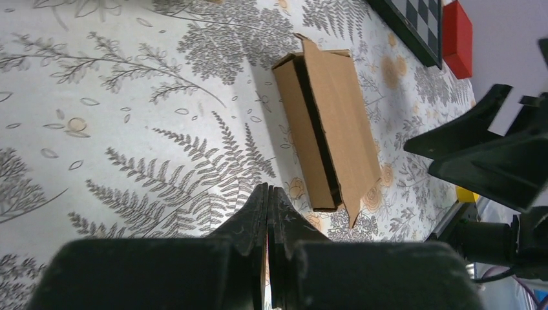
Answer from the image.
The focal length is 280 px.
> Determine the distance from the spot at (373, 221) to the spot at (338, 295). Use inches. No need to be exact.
12 inches
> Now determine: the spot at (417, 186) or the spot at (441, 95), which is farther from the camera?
The spot at (441, 95)
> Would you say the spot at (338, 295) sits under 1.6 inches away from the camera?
Yes
